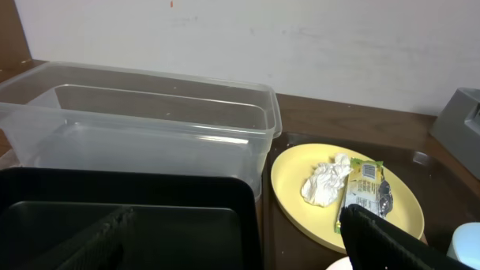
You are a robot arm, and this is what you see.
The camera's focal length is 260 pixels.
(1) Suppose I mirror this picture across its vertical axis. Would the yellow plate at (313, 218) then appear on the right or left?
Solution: left
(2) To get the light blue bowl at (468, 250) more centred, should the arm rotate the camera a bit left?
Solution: no
